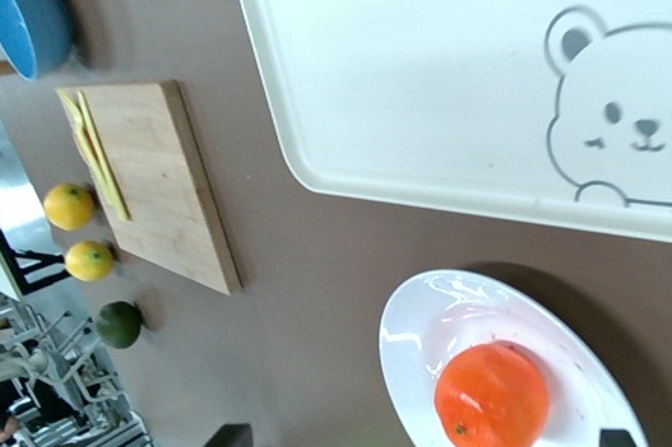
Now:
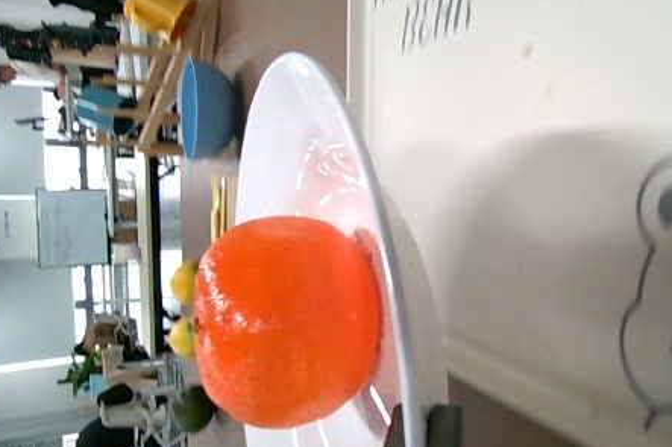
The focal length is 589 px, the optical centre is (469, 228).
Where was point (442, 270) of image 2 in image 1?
[382, 129]
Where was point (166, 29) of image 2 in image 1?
out of view
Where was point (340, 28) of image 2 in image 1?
out of view
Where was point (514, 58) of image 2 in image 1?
out of view
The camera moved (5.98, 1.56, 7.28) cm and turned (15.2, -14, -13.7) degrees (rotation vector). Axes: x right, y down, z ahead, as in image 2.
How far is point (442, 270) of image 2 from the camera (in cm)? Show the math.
Same point in image 1: (382, 129)
Lens distortion: small
Corrected for the turn = (382, 129) rotated by (-15.2, 14, 13.7) degrees = (533, 285)
Parallax in x = 533 - 442 = 91 px
Pixels from centre = 533 - 469 = 64 px
Depth = (focal length × move right - pixels from centre × move ahead) / parallax = (589 × 5.98 - 64 × 7.28) / 91 = (3522.22 - 465.92) / 91 = 3056.3 / 91 = 33.6 cm
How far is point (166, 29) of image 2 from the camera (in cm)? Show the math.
Same point in image 1: out of view, so can't triangulate
Estimated depth ≈ 82.7 cm
